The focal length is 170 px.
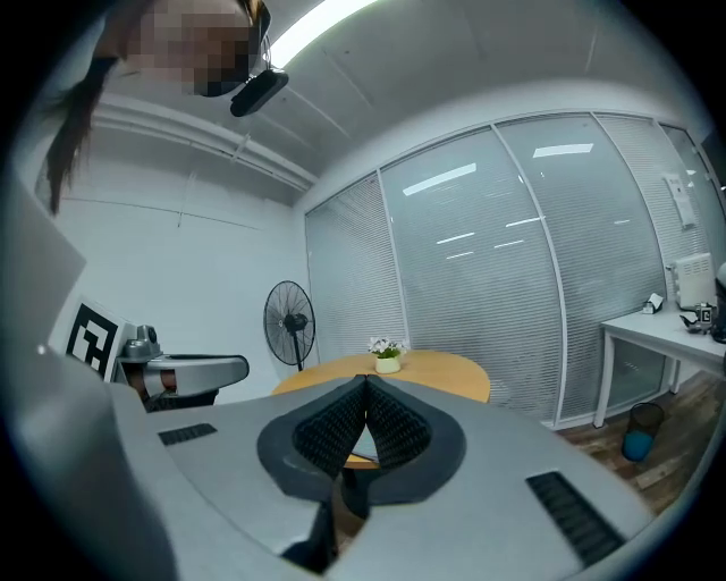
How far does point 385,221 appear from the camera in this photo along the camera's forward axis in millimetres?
1413

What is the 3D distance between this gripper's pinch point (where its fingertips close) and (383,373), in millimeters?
793

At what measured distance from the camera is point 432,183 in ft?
3.887

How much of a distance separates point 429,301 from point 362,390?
1.200m

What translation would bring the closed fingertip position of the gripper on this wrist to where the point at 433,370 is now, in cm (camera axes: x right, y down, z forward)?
(33.5, 32.7, 64.5)

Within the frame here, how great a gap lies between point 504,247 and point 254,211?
2.429m

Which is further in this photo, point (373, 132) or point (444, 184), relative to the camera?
point (373, 132)

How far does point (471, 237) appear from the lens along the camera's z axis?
1048 millimetres

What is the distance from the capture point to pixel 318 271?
6.022 feet

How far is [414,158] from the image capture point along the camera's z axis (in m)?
1.258

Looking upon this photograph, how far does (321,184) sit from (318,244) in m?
0.790

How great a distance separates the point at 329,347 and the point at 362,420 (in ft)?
5.723

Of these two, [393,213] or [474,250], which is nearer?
[474,250]

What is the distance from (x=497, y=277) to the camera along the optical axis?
3.147ft

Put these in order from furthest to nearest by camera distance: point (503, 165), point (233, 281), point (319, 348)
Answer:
point (319, 348), point (233, 281), point (503, 165)

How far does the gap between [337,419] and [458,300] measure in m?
1.213

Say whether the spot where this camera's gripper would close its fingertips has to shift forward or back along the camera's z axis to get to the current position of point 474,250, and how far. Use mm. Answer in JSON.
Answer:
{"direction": "forward", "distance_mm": 933}

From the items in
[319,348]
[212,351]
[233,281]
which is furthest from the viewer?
[319,348]

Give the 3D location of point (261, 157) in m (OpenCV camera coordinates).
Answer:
(-1.116, -1.441, 1.386)

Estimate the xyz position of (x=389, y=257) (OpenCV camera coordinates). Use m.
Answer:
(0.196, -0.284, 1.384)

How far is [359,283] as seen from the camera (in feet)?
5.058

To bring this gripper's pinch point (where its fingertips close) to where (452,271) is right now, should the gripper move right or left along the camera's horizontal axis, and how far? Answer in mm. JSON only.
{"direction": "right", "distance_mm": 611}

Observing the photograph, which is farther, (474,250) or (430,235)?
(430,235)

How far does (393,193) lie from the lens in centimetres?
137.3

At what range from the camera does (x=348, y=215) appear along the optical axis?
1631mm

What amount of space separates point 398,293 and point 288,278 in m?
1.270

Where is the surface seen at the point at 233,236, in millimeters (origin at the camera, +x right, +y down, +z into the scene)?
(-1382, -574, 1480)
